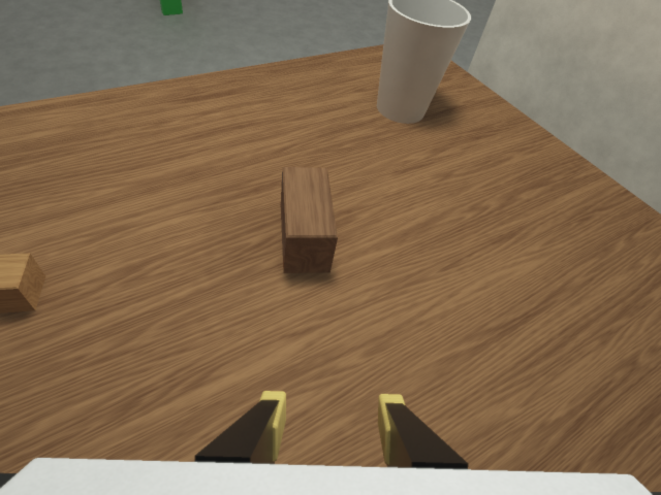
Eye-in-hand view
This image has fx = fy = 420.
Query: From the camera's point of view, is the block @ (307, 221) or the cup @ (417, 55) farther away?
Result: The cup.
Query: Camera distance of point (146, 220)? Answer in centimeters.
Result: 34.4 cm.
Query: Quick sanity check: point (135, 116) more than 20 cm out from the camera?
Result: Yes.
